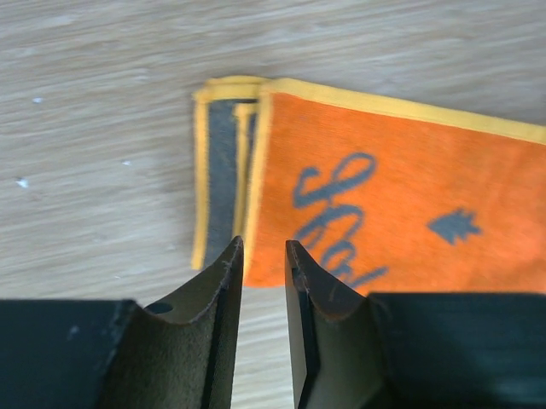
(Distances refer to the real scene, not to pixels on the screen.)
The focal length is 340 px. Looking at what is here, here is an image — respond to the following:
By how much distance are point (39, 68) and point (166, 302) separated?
0.188 metres

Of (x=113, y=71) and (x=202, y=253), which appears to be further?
(x=202, y=253)

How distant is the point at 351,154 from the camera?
0.669ft

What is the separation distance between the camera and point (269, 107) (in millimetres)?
192

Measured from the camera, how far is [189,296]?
0.083m

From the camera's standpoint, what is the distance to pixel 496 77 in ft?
0.700

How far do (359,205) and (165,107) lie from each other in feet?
0.441

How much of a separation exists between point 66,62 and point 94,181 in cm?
7.0

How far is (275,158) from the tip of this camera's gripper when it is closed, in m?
0.069

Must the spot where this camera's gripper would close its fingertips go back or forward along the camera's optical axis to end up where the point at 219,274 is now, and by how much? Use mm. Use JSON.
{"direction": "back", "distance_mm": 50}

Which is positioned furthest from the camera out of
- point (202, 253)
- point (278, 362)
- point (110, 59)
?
point (278, 362)

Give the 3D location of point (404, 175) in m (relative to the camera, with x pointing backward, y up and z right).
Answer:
(-0.211, 0.019, 0.083)

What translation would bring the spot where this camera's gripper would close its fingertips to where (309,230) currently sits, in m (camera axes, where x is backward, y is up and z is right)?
(-0.063, 0.003, 0.026)

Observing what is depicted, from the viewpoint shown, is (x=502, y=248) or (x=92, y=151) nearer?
(x=92, y=151)

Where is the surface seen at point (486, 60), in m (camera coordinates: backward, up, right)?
(-0.210, 0.092, 0.135)

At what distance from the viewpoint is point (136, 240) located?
8.78 inches

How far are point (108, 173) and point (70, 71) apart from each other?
6.2cm

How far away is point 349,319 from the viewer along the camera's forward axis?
4.3cm

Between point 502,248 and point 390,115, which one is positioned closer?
point 390,115

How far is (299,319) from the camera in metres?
0.076

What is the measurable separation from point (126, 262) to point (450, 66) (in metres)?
0.247

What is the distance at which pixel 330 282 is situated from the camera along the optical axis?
3.71 inches

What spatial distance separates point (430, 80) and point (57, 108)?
230 mm

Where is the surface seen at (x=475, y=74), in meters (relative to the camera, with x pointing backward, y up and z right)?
(-0.212, 0.084, 0.129)

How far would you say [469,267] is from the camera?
0.230 m

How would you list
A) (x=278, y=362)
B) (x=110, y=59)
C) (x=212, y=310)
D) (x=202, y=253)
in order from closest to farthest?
1. (x=212, y=310)
2. (x=110, y=59)
3. (x=202, y=253)
4. (x=278, y=362)

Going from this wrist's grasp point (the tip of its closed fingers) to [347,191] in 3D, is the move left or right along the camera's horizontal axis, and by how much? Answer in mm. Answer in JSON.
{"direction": "right", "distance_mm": 50}
